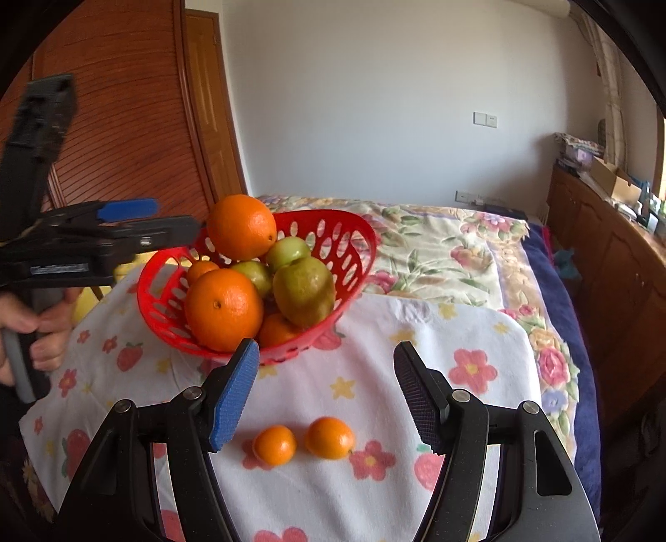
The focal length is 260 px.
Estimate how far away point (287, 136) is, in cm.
181.8
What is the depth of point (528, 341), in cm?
22.5
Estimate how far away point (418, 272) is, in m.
0.767
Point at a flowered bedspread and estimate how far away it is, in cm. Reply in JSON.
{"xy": [437, 250], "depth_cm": 85.1}
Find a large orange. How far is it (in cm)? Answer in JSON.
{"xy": [242, 227], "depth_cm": 26.4}
